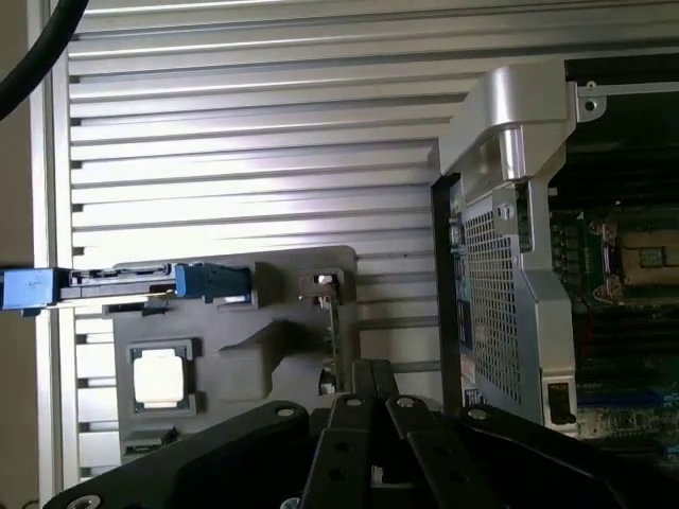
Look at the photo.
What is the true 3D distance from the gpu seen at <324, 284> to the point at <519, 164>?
123 mm
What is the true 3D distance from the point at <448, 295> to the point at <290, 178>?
174 mm
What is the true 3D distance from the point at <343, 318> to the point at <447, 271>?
98 mm
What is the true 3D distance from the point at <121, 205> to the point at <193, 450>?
357 mm
